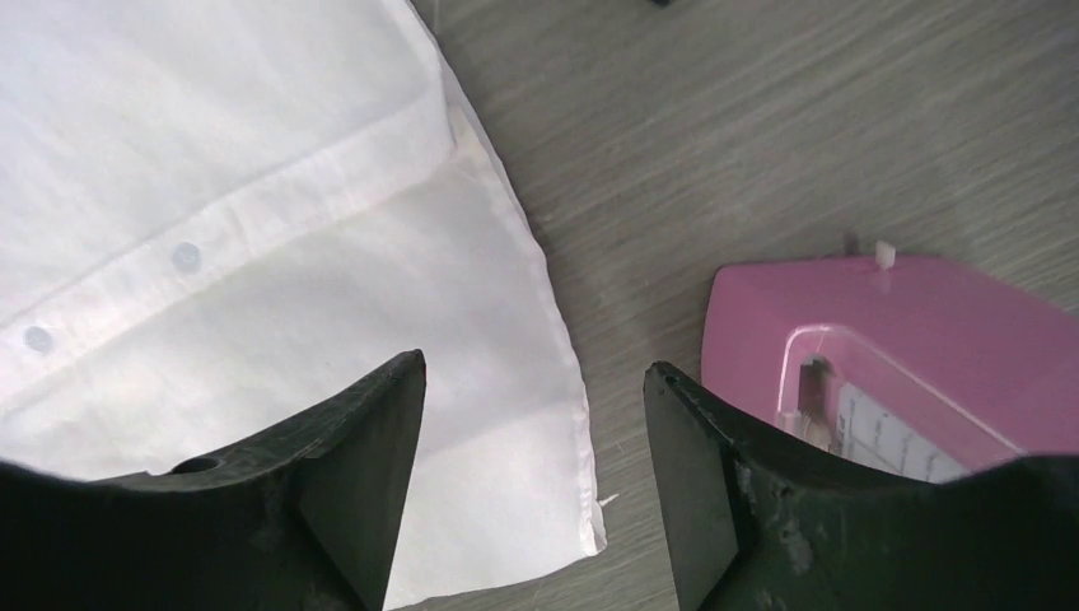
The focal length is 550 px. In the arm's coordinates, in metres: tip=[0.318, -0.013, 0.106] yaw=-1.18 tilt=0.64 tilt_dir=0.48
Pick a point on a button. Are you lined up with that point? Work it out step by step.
Button: pixel (185, 253)
Spot straight below the gripper: (550, 293)
Offset right in the picture ≈ -0.164 m
Offset up in the picture ≈ 0.016 m
Picture right, in the arm's axes = (cos(yaw), sin(yaw)) = (cos(-1.18), sin(-1.18)) = (0.381, -0.925)
Picture up, in the arm's axes = (-sin(yaw), cos(yaw)) = (0.925, 0.381)
Move = offset right × picture right + offset up × picture up = -0.164 × (0.381, -0.925) + 0.016 × (0.925, 0.381) = (-0.048, 0.158) m
Goal = tip + move = (0.318, -0.013) + (-0.048, 0.158) = (0.270, 0.145) m
Length of the move = √((-0.048)² + 0.158²) = 0.165 m
Lined up (within 0.02 m)? 0.165 ≥ 0.02, so no
